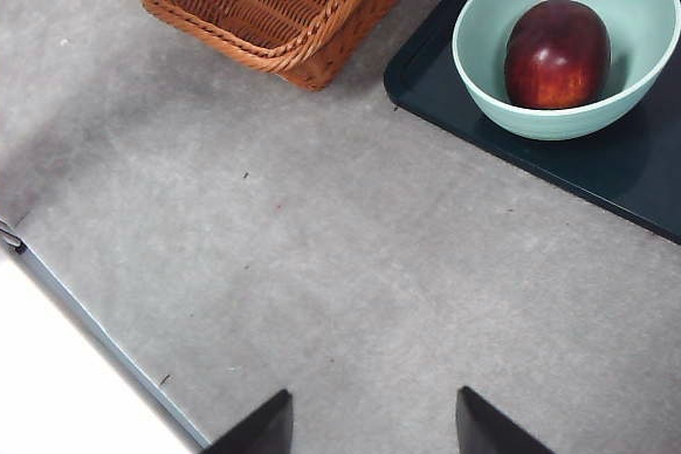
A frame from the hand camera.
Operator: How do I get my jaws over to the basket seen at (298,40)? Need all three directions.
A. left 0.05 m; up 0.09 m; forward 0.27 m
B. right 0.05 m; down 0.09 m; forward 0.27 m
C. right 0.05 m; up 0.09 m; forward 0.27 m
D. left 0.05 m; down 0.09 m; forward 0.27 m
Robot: A
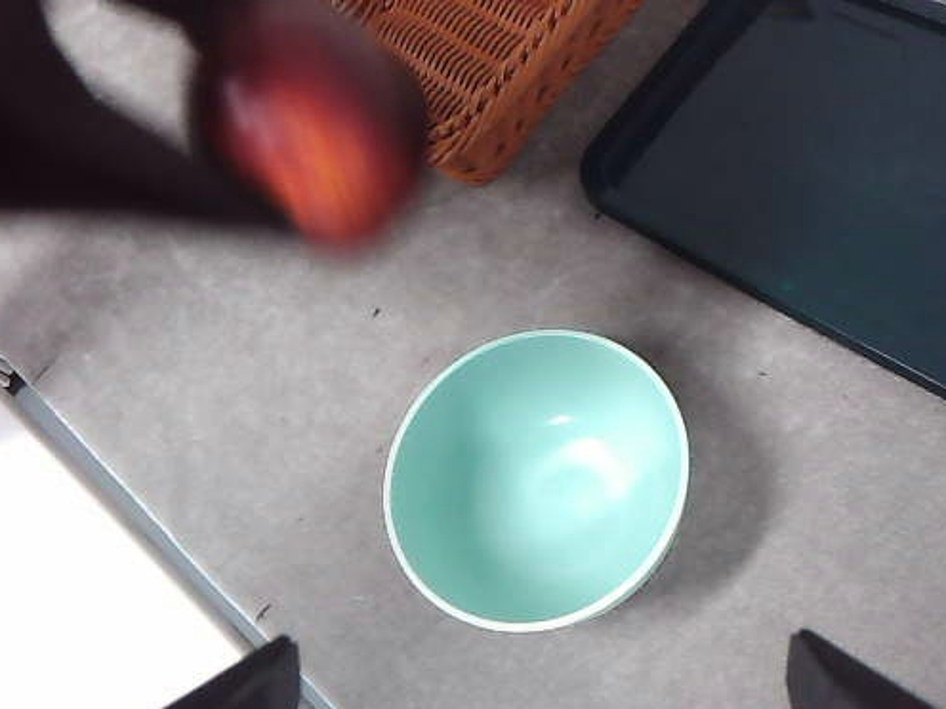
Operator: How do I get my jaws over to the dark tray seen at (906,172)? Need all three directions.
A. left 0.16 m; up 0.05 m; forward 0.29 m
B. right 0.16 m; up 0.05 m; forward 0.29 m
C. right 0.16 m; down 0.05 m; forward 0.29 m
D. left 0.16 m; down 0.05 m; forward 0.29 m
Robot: B
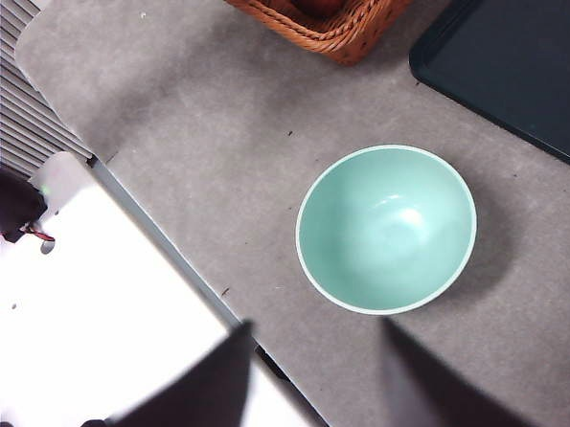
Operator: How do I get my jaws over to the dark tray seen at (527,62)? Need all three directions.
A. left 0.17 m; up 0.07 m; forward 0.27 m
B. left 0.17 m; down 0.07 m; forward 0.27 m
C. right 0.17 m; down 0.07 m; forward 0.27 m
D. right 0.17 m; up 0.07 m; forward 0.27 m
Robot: D
